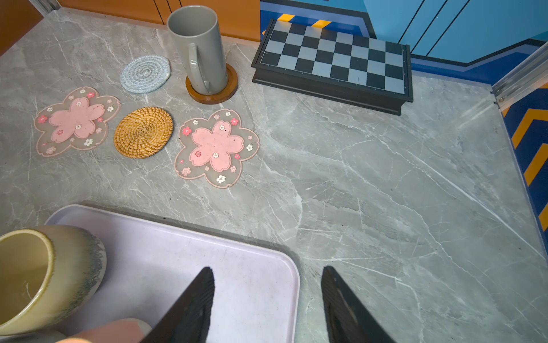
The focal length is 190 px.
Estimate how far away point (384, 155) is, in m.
0.35
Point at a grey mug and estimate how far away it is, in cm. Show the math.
Position in the image: (193, 23)
Edge pixels: (181, 57), (221, 41)
Size in pixels = sqrt((221 - 181)**2 + (57 - 41)**2) = 43 px
Real size ~ 7.1 cm
Distance = focal length * real size / size in pixels = 190 * 7.1 / 43 = 31.4 cm
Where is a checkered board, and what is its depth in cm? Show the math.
Position in the image: (356, 60)
Edge pixels: (264, 41), (406, 70)
Size in pixels = sqrt((406 - 264)**2 + (70 - 41)**2) = 145 px
Real size ~ 30.2 cm
Distance = focal length * real size / size in pixels = 190 * 30.2 / 145 = 39.6 cm
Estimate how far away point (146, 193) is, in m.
0.32
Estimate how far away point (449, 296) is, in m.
0.27
